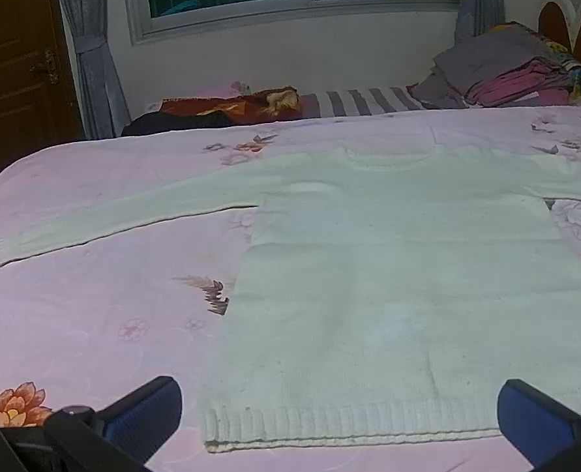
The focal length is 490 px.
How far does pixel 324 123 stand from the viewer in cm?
92.0

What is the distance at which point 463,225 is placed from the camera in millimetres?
536

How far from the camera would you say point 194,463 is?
299mm

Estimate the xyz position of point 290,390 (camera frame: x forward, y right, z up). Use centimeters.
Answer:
(34.9, -0.1, -11.5)

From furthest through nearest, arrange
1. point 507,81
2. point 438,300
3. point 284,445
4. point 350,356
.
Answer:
point 507,81 → point 438,300 → point 350,356 → point 284,445

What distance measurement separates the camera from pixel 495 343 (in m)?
0.364

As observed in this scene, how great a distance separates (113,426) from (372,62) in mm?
2369

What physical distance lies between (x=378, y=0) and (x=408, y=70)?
383mm

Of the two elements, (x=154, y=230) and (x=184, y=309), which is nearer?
(x=184, y=309)

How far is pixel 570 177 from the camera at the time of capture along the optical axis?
0.631 m

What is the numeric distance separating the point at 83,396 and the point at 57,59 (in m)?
2.302

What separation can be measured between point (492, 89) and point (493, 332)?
1.540 m

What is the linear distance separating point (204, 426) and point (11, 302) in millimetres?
322

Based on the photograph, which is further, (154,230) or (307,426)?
(154,230)

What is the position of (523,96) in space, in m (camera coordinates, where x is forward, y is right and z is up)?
(1.600, 0.855, 0.536)

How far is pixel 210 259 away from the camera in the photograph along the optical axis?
20.96 inches

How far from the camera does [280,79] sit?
90.07 inches

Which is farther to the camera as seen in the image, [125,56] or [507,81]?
[125,56]

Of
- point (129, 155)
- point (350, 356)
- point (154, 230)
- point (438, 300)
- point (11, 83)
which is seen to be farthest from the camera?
point (11, 83)

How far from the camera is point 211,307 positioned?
455 mm

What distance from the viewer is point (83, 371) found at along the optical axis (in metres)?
0.390

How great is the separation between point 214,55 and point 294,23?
41.2 cm

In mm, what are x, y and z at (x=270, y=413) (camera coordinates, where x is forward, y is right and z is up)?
(329, -16, -126)
